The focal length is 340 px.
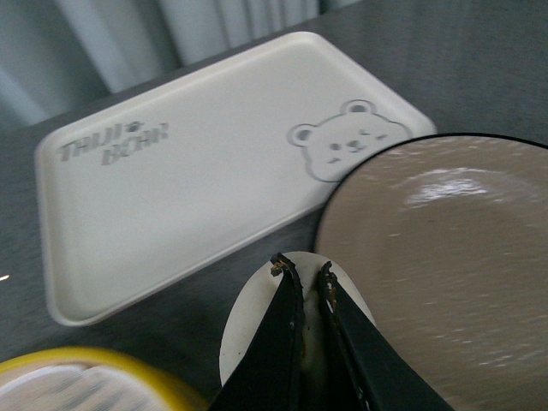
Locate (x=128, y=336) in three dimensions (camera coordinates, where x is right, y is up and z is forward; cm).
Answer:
(-11.1, -9.6, 25.9)

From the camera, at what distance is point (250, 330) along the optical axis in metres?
0.100

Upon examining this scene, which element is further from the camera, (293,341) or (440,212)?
(440,212)

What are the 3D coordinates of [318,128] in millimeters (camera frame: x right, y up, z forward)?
(49, 89, 370)

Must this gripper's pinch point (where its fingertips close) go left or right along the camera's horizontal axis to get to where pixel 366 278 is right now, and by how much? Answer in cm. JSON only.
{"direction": "right", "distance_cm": 5.4}

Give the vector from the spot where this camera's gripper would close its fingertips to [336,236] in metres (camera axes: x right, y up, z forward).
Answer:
(0.035, 0.003, 0.138)

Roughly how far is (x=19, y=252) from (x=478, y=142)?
41.7cm

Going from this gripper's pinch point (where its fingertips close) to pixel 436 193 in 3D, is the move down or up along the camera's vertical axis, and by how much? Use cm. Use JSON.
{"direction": "up", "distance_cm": 3.5}

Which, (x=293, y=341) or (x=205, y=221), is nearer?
(x=293, y=341)

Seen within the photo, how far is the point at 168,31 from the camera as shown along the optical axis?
460 millimetres

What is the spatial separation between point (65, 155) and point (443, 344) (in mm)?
429

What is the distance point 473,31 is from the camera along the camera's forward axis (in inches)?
17.33

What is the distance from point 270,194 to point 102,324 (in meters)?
0.177

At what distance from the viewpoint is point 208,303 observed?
10.48 inches

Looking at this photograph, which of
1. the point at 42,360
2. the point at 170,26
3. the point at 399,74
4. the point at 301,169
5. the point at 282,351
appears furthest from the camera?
the point at 170,26

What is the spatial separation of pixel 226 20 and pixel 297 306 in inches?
18.84

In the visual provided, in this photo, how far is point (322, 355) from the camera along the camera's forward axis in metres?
0.078

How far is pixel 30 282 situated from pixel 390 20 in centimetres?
54.1

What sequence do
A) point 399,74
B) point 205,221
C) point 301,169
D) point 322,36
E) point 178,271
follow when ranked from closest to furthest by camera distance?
point 178,271 < point 205,221 < point 301,169 < point 399,74 < point 322,36

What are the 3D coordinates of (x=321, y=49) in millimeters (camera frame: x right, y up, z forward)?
(64, 217, 458)

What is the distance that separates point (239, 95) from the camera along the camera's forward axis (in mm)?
427

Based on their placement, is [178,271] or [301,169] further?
[301,169]

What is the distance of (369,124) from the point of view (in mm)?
363

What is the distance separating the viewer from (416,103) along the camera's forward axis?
376mm

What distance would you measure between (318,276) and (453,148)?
0.229 meters

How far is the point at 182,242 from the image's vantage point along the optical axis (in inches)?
11.94

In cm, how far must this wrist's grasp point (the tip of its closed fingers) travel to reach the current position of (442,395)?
15.7
